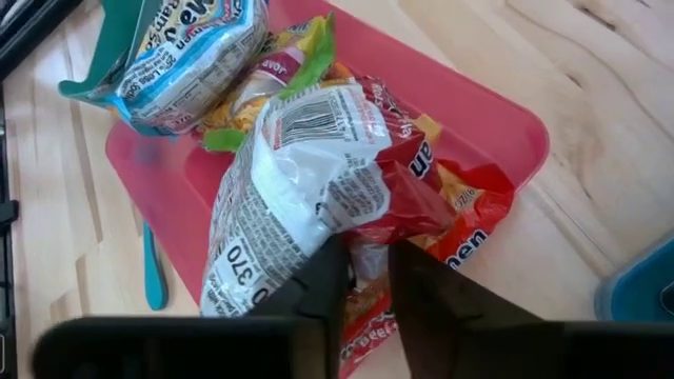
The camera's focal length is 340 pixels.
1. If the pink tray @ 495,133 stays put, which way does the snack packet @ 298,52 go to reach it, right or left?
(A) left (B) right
B
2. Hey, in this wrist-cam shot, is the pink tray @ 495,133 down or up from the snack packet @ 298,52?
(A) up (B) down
B
